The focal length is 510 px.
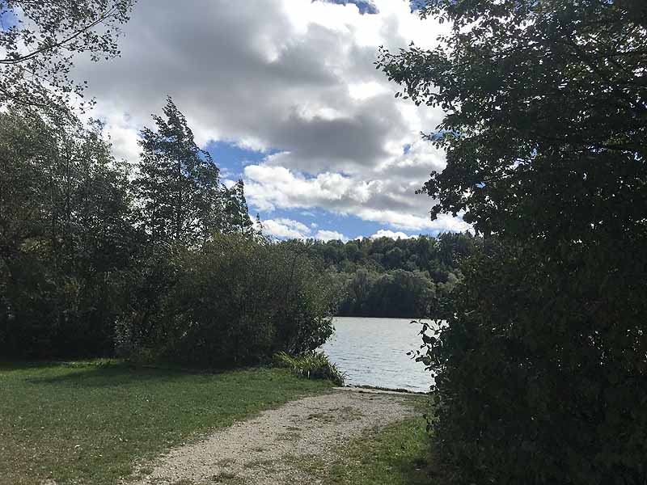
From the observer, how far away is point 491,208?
201 inches

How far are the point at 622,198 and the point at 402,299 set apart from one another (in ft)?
197

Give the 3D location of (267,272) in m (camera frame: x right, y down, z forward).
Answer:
(-2.23, 1.20, 20.19)

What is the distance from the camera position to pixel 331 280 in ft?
76.3

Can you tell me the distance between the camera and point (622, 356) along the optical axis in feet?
12.1

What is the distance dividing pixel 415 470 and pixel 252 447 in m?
2.55

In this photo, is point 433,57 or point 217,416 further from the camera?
point 217,416

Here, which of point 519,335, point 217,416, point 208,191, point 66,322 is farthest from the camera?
point 208,191

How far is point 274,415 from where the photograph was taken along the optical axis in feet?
34.7

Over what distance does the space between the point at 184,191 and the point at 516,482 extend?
24.4 metres

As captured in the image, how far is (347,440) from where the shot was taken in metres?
8.50

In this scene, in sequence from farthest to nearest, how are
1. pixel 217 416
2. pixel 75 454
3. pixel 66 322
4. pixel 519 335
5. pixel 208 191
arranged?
pixel 208 191, pixel 66 322, pixel 217 416, pixel 75 454, pixel 519 335

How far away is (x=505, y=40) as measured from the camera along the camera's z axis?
4.84 m

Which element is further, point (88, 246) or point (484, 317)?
point (88, 246)

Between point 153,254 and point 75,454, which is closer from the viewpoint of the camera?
point 75,454

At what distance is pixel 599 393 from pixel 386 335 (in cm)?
4034

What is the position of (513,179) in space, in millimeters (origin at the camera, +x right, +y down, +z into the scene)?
(1745, -584, 4680)

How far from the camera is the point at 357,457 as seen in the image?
7.38 metres

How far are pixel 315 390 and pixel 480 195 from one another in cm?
1055

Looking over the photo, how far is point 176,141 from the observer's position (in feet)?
87.8

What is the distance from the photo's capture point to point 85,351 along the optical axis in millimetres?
23281

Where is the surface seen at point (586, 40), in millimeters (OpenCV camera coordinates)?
(2458, -1892, 4750)

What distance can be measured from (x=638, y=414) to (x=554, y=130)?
7.82ft
